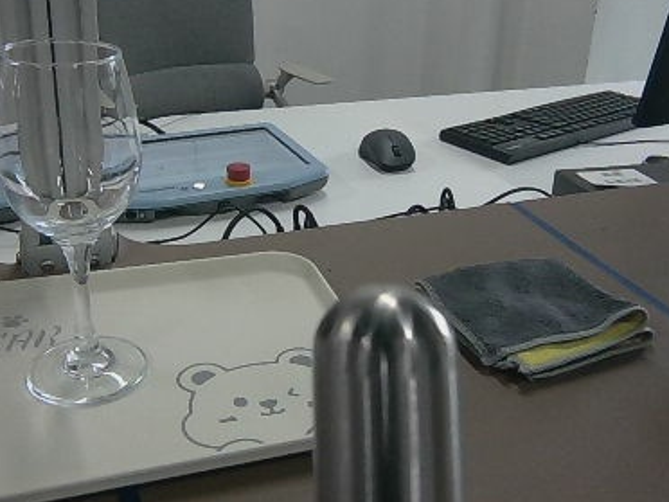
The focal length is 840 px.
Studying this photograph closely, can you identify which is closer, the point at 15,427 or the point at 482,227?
the point at 15,427

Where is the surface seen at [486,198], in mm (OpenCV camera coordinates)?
(195, -67, 1075)

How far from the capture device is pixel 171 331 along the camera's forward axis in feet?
1.83

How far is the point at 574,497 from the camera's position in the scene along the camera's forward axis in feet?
1.42

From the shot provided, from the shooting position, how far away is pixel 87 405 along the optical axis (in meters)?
0.48

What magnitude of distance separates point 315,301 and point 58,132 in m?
0.24

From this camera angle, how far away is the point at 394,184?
1.11 m

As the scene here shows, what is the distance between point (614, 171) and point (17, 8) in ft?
2.31

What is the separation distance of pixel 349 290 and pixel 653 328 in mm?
216

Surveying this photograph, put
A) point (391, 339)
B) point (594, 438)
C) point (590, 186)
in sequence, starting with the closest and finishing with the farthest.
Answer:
1. point (391, 339)
2. point (594, 438)
3. point (590, 186)

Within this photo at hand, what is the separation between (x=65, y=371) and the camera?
503mm

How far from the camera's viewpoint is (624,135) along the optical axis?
1.35 metres

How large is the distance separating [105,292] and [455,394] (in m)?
0.52

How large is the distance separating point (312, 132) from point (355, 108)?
0.17m

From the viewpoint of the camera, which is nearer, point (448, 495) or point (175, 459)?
point (448, 495)

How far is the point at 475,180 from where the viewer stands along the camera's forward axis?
1.14 meters

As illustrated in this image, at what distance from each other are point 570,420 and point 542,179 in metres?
0.71

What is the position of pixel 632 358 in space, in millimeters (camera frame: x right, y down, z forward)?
(194, 70, 551)

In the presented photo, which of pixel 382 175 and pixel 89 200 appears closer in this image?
pixel 89 200

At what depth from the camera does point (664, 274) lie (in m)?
0.67

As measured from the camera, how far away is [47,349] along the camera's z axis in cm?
53.1

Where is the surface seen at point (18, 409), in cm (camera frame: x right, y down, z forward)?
(-17.8, 8.9, 47.6)

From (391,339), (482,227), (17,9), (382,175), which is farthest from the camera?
(382,175)
